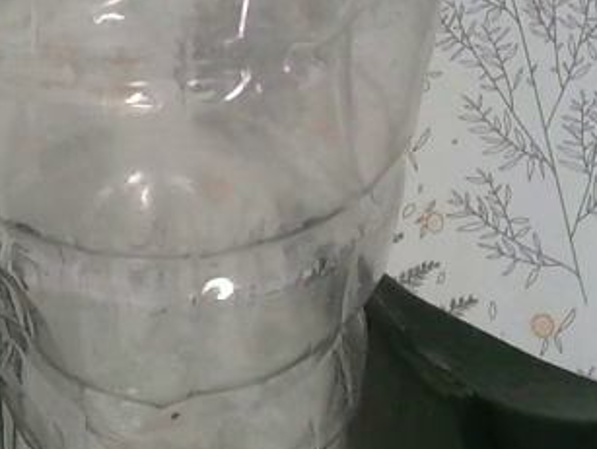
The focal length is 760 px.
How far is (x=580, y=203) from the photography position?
322mm

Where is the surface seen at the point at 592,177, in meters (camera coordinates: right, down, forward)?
(0.114, -0.019, 0.322)

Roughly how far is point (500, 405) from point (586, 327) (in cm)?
26.7

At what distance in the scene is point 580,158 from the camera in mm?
323

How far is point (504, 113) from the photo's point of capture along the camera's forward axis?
1.060 feet

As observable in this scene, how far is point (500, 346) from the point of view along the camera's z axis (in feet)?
0.320

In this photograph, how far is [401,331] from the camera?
0.327 ft

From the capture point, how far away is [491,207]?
323 mm

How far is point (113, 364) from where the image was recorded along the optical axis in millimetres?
84

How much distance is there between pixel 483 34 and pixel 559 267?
0.098 m

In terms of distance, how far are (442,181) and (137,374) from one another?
0.253m

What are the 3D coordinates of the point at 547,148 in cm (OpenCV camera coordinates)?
(9.8, -3.1, 32.3)

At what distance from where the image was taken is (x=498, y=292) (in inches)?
12.72

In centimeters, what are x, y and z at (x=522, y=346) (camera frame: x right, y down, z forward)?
(8.6, 4.7, 32.3)

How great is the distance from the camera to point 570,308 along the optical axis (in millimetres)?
323
